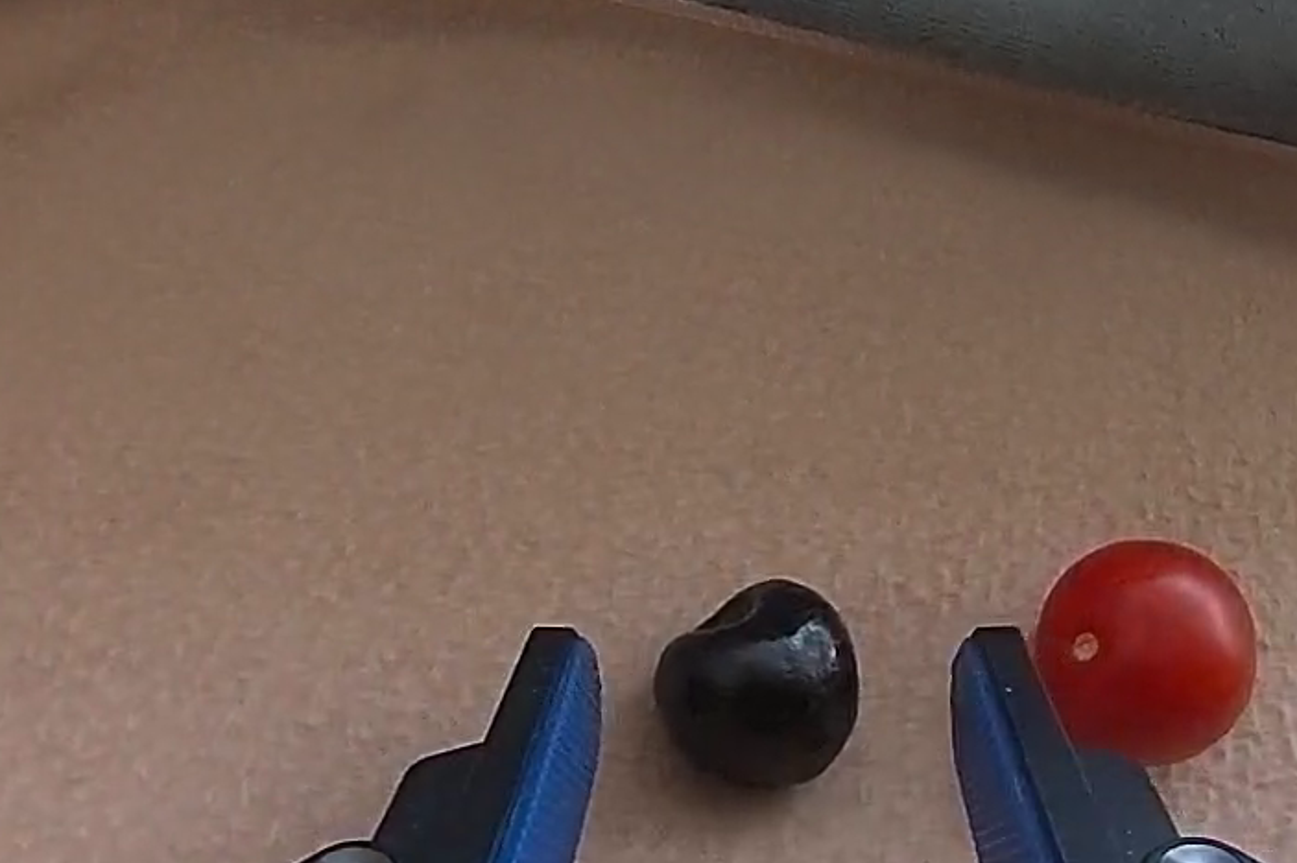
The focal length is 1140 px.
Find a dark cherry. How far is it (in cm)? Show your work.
Position in the image: (762, 685)
Opposite edges: (684, 753), (847, 632)
Span in pixels = √((847 - 684)² + (753 - 632)²) = 203 px
Actual span ≈ 2.4 cm
Distance = focal length × actual span / span in pixels = 1140 × 2.4 / 203 = 13.5 cm
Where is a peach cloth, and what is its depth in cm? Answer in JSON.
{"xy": [148, 318], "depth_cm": 15.2}
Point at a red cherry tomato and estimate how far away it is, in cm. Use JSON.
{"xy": [1142, 635], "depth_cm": 13.9}
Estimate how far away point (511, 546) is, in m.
0.147
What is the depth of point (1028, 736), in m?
0.098
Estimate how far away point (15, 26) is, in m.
0.166
